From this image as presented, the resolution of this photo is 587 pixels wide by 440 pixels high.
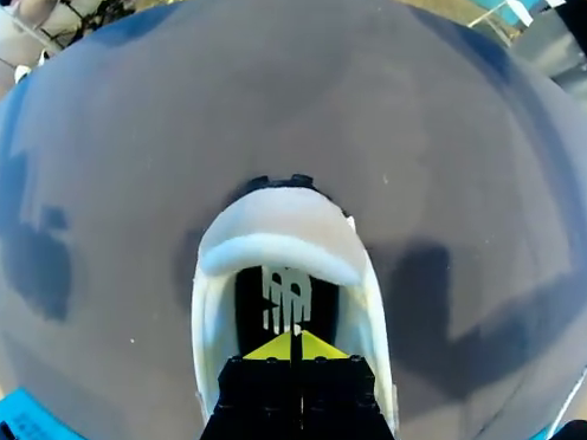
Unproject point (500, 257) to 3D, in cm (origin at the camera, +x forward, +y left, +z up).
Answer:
(17.6, -19.6, -3.2)

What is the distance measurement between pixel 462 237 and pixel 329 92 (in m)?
0.165

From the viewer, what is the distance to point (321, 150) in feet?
0.605

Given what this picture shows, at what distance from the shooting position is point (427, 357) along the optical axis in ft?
0.565

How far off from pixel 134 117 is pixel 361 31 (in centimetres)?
23.6

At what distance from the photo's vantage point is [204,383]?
0.322 ft

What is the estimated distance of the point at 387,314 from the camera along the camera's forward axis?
0.176 m

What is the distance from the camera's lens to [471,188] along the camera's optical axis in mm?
181

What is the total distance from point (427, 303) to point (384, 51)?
233 millimetres

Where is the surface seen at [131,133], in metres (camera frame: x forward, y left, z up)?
(0.189, 0.151, 0.084)

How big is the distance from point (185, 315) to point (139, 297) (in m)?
0.048

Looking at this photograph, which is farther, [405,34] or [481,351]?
[405,34]

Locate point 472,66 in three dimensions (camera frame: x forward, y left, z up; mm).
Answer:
(189, -201, 180)

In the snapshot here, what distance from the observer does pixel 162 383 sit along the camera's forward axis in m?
0.174

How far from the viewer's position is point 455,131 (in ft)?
0.604

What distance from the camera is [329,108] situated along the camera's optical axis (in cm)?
18.7

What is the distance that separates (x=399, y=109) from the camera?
0.610 ft

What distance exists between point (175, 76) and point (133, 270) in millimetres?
183

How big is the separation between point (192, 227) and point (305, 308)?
10.7 cm
